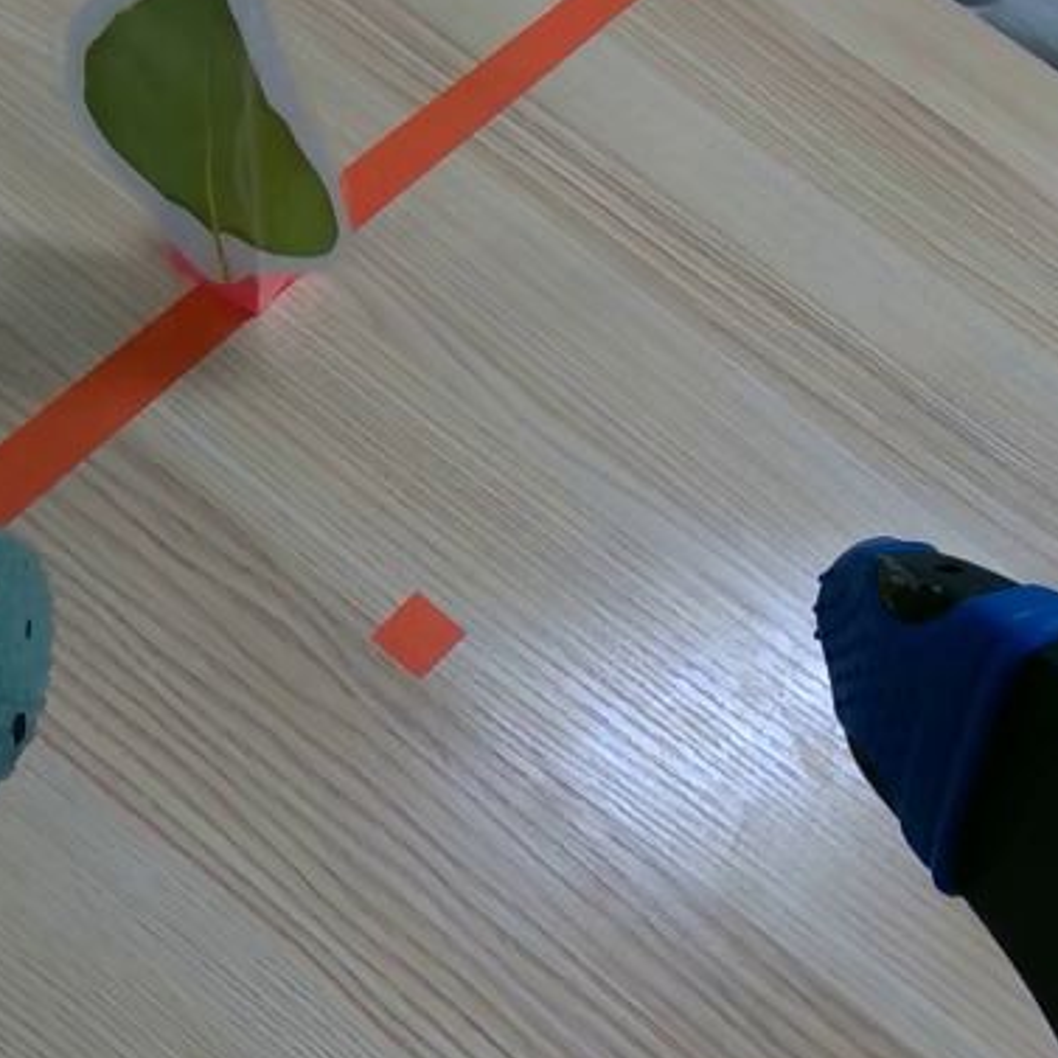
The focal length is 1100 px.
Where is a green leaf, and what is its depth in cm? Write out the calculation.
Position in the image: (172, 91)
Opposite edges: (139, 0), (251, 245)
Apparent span = √((251 − 139)² + (245 − 0)²) = 269 px
Physical span ≈ 6.9 cm
Distance from the camera = focal length × physical span / apparent span = 1100 × 6.9 / 269 = 28.2 cm
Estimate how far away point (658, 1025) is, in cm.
28.4
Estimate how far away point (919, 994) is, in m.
0.30
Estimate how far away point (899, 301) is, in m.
0.41
